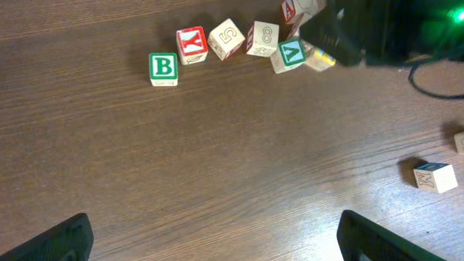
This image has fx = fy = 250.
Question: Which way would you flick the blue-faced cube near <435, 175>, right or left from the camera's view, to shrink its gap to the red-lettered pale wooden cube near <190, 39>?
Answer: left

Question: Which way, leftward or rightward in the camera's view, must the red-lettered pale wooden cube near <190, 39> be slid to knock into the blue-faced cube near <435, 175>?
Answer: rightward

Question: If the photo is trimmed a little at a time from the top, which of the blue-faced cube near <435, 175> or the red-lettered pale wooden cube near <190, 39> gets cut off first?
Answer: the red-lettered pale wooden cube

